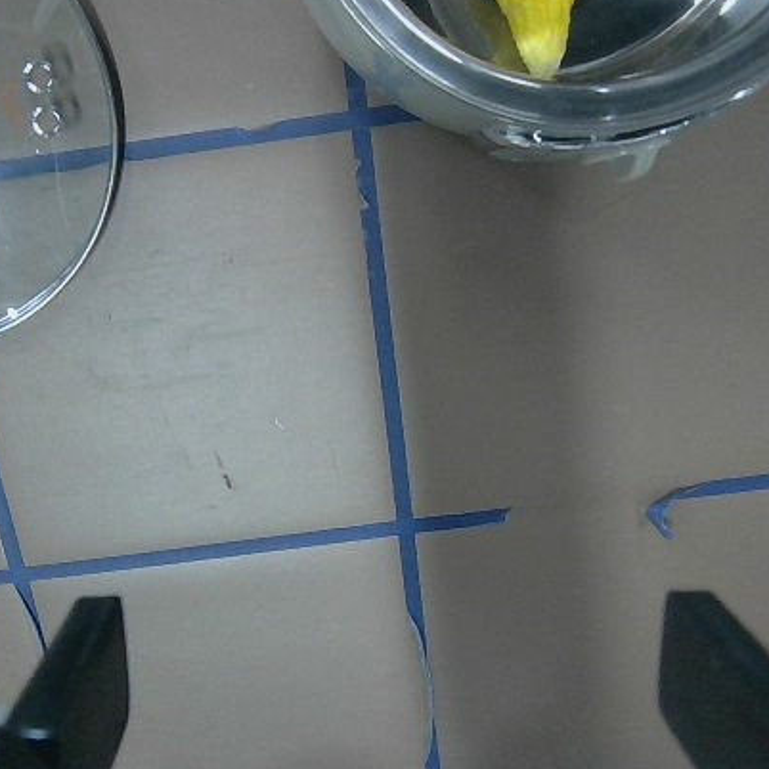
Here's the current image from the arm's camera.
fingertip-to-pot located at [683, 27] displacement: Right 14.0 cm, up 15.0 cm and forward 27.6 cm
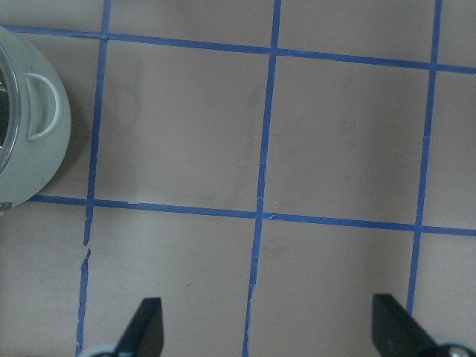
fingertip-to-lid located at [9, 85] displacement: Left 25.8 cm, up 13.6 cm and forward 21.6 cm
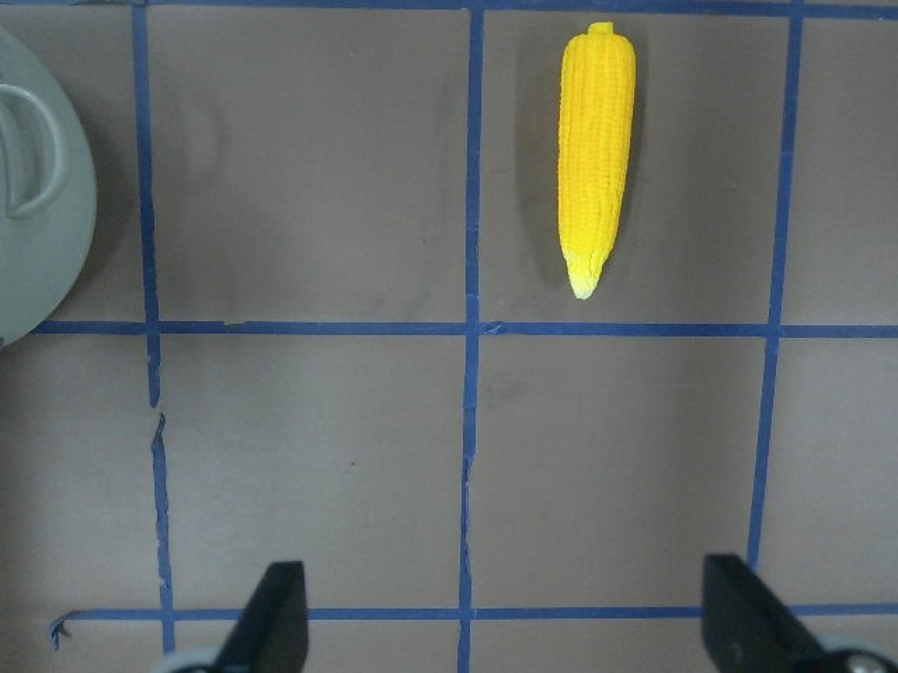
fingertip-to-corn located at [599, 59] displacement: Right 8.5 cm, up 21.6 cm and forward 30.3 cm
